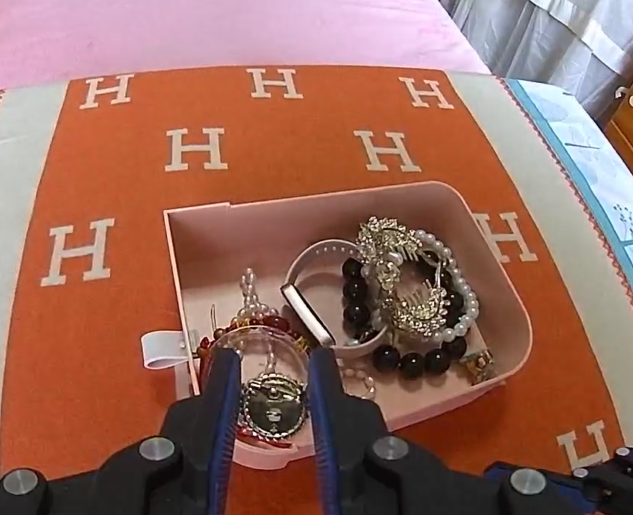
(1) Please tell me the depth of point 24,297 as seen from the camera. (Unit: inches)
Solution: 9.5 inches
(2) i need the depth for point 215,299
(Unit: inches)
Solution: 10.4 inches
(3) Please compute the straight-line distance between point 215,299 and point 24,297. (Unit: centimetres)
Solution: 12.3 centimetres
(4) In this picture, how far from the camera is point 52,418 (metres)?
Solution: 0.207 metres
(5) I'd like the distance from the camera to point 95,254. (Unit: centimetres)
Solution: 26.9 centimetres
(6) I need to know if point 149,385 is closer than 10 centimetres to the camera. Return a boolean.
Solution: false
